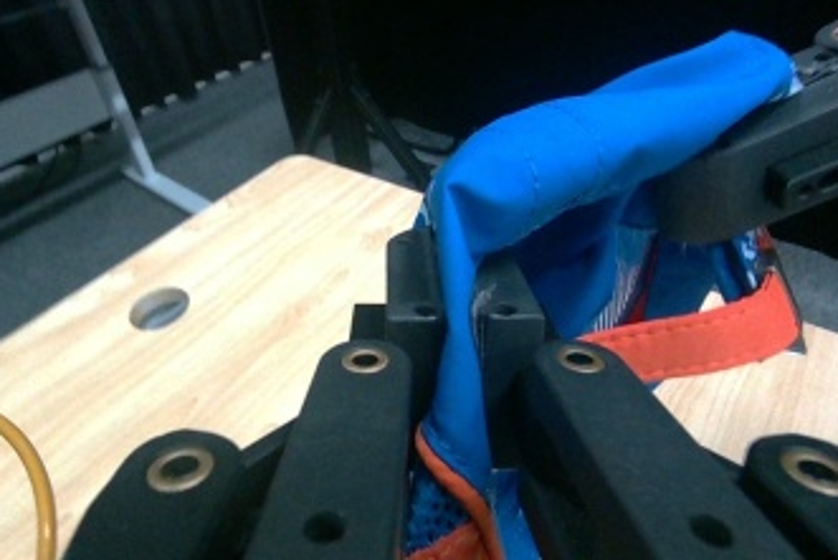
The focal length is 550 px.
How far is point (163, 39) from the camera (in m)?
2.134
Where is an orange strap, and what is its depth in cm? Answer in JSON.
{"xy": [707, 340], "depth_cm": 10.9}
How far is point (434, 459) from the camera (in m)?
0.078
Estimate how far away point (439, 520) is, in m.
0.080
